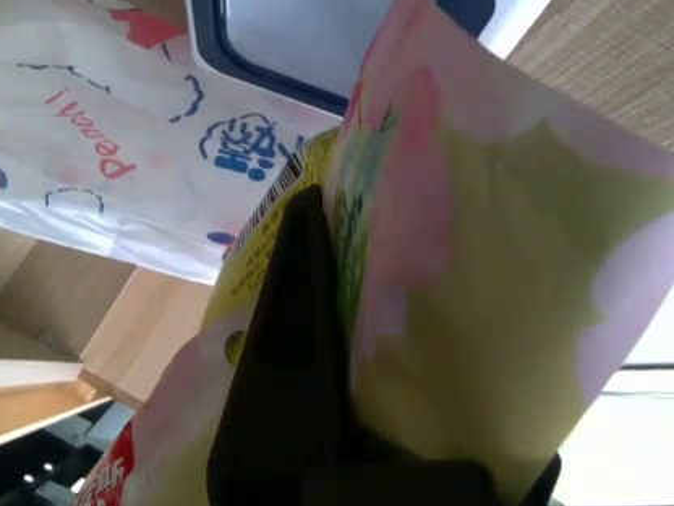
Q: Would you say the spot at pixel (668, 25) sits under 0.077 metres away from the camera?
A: No.
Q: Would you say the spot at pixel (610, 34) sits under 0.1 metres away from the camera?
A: No.
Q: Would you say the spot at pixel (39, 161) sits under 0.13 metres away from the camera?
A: No.
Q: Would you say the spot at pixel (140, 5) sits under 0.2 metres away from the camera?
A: No.
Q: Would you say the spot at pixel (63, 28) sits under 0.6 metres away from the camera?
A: Yes.
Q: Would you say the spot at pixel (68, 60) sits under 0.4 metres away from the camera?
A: Yes.
